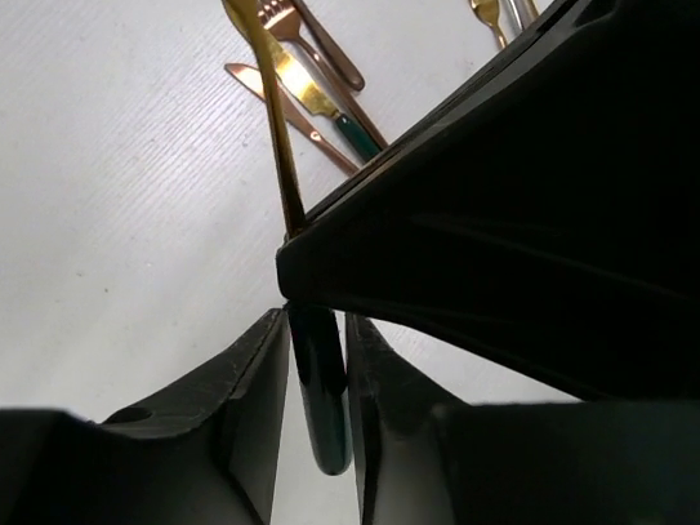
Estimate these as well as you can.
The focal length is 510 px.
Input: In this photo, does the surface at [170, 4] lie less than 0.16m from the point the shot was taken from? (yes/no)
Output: no
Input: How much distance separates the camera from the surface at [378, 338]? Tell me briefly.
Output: Roughly 0.115m.
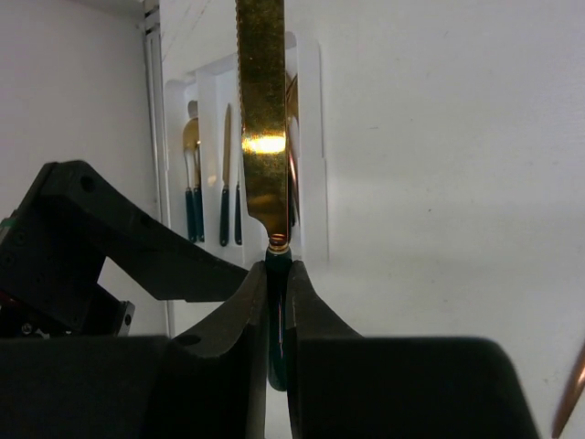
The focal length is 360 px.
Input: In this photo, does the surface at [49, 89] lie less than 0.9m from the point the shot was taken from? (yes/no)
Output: yes
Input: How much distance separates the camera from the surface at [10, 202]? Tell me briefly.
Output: Roughly 0.579m.
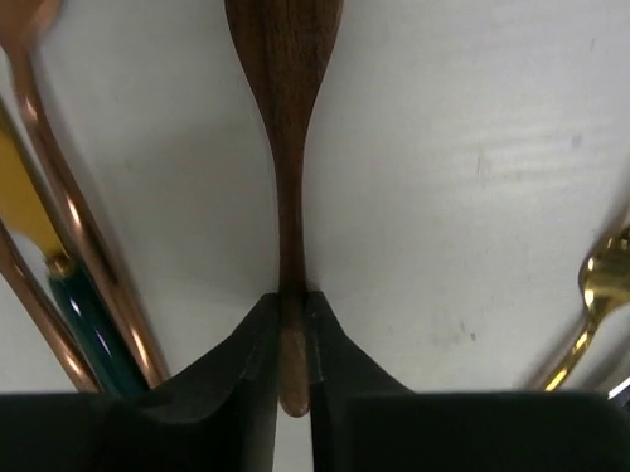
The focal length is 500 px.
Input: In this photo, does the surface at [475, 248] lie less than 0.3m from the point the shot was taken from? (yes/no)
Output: yes
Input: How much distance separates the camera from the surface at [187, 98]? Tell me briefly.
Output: Roughly 0.117m.
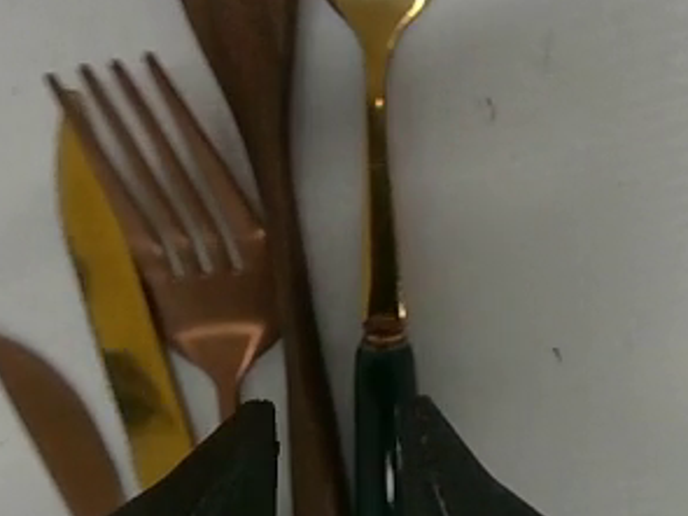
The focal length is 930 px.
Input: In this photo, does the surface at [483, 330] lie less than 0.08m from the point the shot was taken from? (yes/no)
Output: no
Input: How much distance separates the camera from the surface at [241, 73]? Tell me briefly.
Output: Roughly 0.156m.
